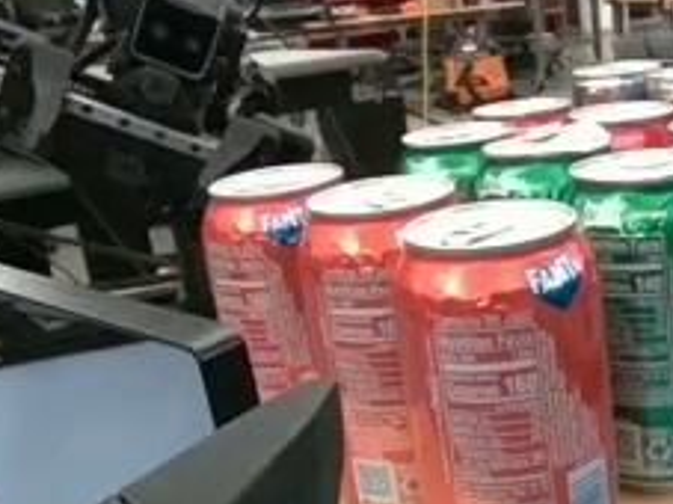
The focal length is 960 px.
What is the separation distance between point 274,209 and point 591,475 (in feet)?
0.54

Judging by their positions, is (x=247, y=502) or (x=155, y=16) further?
(x=155, y=16)

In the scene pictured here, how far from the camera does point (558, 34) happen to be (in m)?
4.86

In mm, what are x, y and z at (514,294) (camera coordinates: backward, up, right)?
(-275, -12, 52)

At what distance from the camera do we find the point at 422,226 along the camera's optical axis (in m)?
0.31

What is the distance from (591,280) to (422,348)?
56 millimetres

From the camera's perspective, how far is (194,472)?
84 millimetres

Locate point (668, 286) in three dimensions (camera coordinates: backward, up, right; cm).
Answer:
(-32.8, -1.2, 11.8)

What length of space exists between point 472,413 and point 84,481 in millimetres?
266

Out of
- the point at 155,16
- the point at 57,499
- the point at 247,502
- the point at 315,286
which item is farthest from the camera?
the point at 155,16

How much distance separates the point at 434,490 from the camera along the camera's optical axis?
1.013 feet

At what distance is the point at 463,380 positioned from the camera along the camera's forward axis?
0.28 metres

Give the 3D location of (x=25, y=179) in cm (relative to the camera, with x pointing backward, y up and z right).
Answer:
(-124.3, 8.5, -35.4)

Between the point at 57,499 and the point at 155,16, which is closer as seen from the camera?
the point at 57,499

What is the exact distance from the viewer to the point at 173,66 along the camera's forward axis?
1.966ft

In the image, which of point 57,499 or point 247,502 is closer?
point 247,502

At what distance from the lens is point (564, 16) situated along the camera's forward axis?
4837 millimetres

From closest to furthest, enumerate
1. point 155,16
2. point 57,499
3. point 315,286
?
point 315,286, point 57,499, point 155,16

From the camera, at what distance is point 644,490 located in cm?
35.9

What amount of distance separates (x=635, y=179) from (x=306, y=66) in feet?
3.44

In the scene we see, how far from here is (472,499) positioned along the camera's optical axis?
29.7 cm

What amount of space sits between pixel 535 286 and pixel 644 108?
233 millimetres

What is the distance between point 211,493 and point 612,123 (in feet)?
1.32
